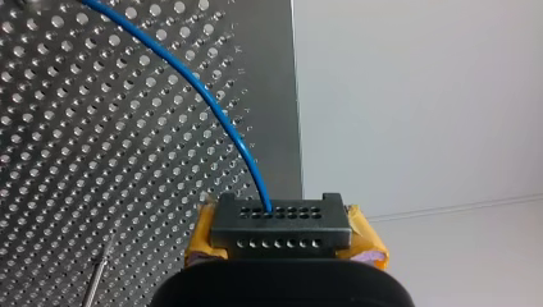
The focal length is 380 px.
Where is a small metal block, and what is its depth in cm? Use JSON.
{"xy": [304, 230], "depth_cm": 12.1}
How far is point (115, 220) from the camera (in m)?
0.439
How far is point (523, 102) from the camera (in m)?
1.151
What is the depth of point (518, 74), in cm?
109.2
